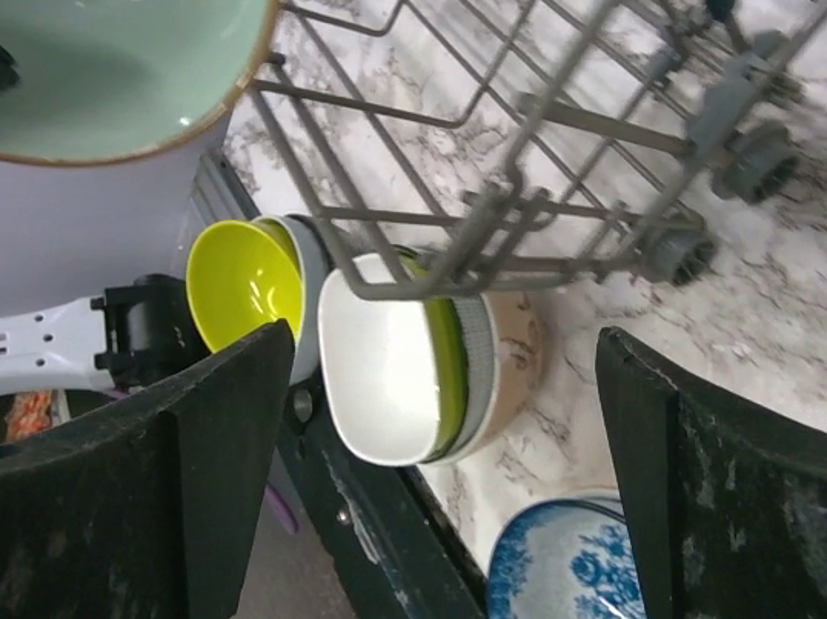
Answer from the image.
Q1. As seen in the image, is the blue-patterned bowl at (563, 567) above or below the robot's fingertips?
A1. below

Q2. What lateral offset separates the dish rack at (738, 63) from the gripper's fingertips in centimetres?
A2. right by 9.1 cm

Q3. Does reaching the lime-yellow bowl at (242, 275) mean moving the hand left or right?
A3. left

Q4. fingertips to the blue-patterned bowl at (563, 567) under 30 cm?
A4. yes

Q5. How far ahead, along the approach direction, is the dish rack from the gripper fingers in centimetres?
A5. 8.4 cm

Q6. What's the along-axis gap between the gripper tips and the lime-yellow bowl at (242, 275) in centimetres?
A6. 19.6 cm

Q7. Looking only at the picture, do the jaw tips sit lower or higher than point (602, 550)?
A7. higher

